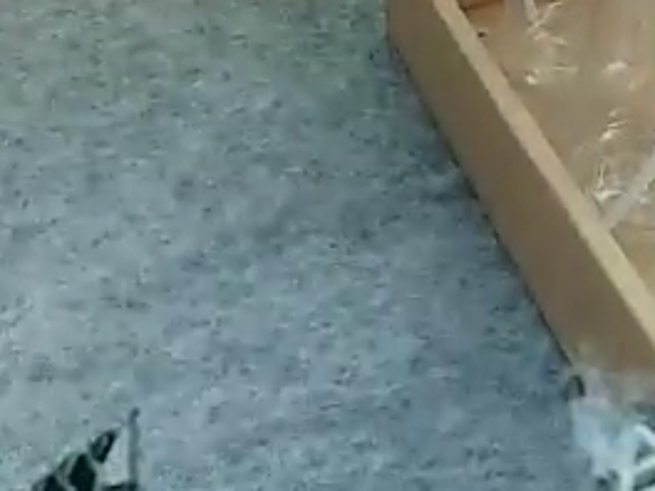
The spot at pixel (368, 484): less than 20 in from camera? yes
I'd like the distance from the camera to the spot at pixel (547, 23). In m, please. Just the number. 0.33
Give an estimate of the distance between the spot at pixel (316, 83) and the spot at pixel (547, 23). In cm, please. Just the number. 7
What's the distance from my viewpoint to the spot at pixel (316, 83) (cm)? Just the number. 32
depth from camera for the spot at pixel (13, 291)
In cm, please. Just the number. 28
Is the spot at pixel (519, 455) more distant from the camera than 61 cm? no
